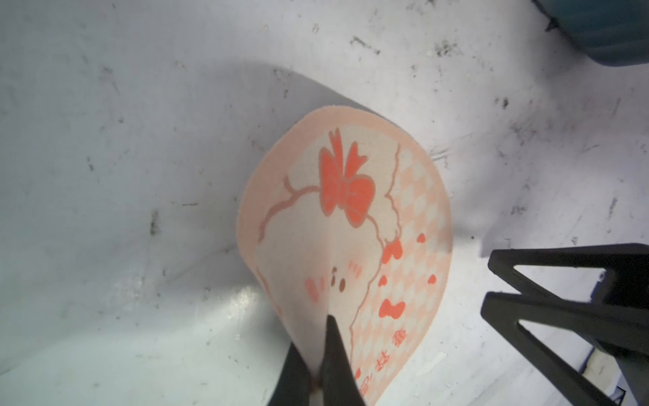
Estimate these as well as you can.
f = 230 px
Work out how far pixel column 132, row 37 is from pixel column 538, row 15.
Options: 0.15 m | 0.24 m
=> 0.24 m
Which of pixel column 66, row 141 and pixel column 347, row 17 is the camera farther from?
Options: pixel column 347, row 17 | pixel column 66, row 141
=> pixel column 347, row 17
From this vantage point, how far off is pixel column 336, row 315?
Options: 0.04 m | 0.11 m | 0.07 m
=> 0.11 m
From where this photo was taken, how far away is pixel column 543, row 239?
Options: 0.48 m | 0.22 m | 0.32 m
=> 0.22 m
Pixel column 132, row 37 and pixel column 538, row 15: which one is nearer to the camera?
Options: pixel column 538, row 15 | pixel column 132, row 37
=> pixel column 132, row 37
